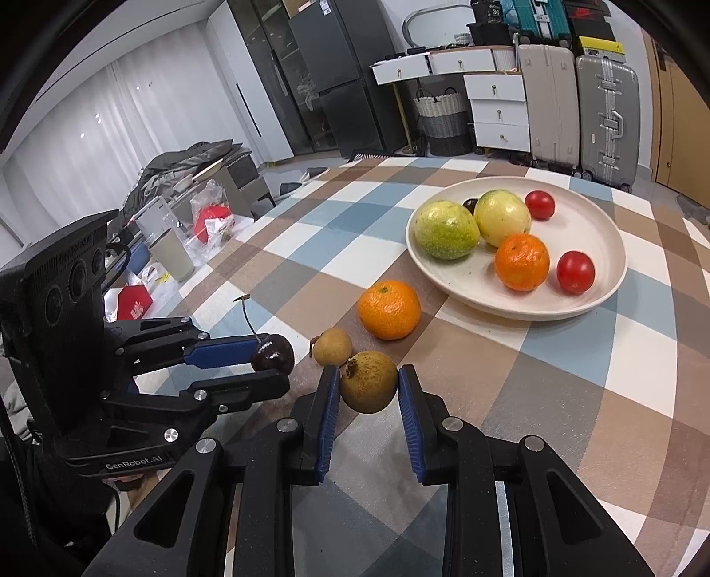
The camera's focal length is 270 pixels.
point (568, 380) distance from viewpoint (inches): 5.0
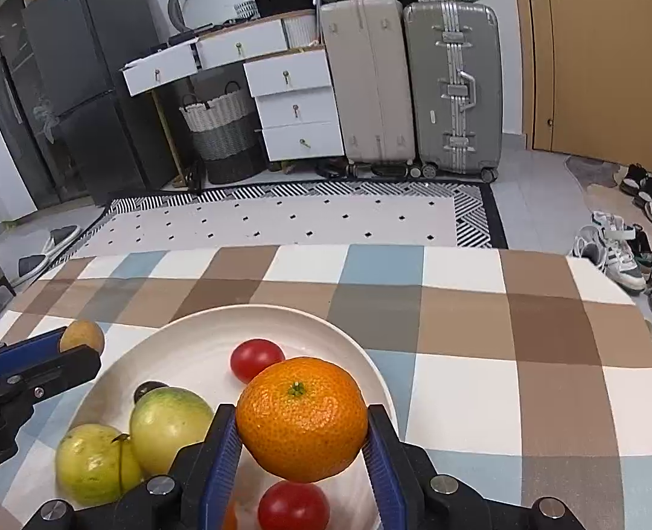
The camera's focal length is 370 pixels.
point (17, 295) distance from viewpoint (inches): 52.7
